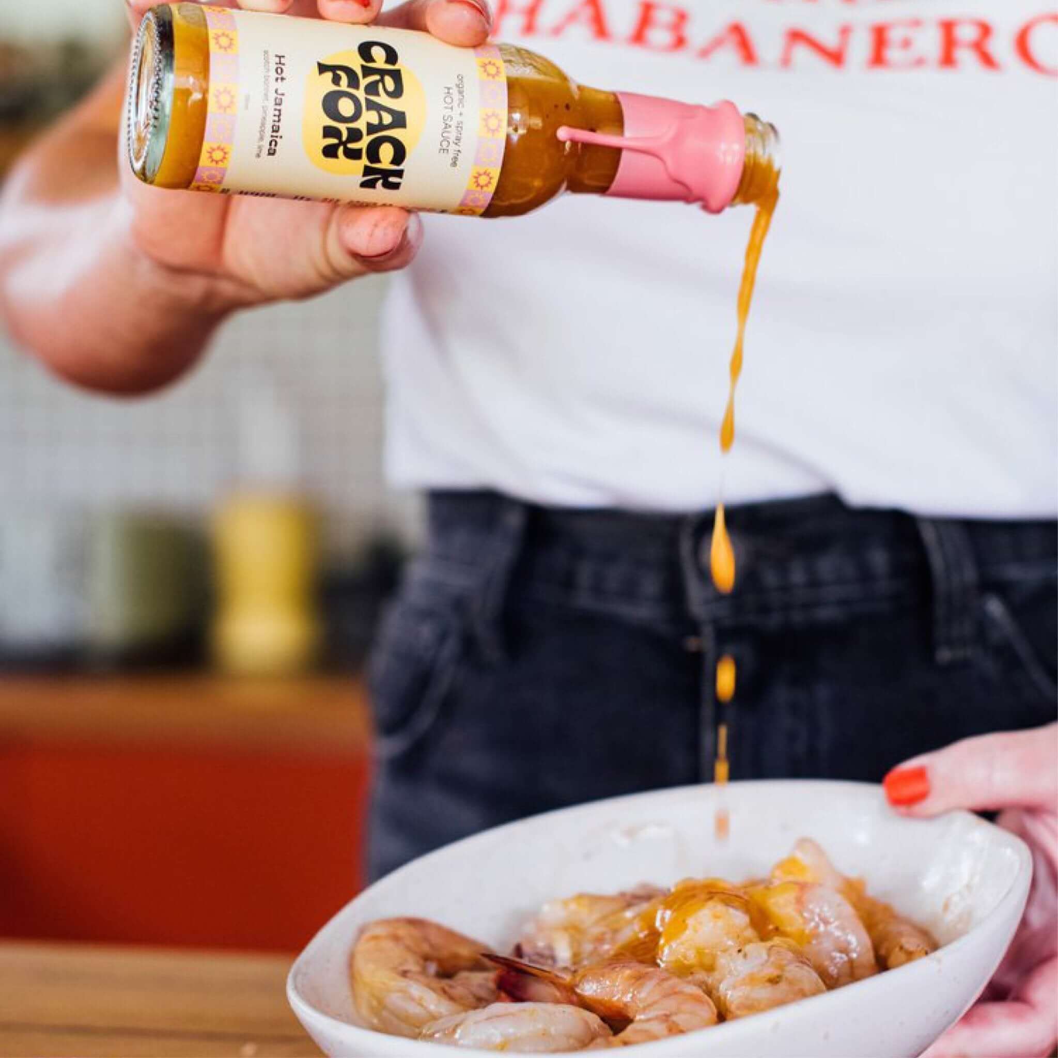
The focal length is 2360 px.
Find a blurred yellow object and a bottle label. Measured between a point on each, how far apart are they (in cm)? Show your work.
Blurred yellow object: at (266, 585), depth ≈ 175.2 cm
Bottle label: at (350, 113), depth ≈ 61.8 cm
Offset across the image ≈ 21.2 cm
Depth offset = 175.2 - 61.8 = 113.4 cm
Straight-line distance = sqrt(offset across the image^2 + depth offset^2) = sqrt(21.2^2 + 113.4^2) = 115.4 cm
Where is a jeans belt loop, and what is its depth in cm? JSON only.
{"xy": [498, 578], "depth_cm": 85.9}
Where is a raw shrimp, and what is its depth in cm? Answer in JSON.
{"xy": [618, 998], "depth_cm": 61.2}
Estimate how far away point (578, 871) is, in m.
0.725
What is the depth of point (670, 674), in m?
0.833
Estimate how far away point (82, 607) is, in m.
1.771
